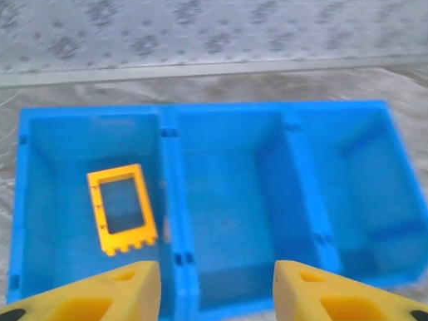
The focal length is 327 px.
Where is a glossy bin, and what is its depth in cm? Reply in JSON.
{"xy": [233, 112], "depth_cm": 39.1}
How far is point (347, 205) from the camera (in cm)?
49.5
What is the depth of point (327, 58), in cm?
62.6
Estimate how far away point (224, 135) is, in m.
0.437
